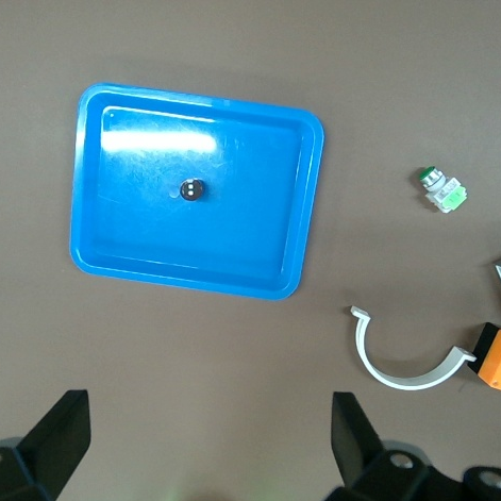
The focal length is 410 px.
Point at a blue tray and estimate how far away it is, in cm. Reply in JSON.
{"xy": [236, 239], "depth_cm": 60.6}
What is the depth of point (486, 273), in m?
0.604
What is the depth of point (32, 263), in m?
0.623
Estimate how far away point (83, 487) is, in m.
0.698
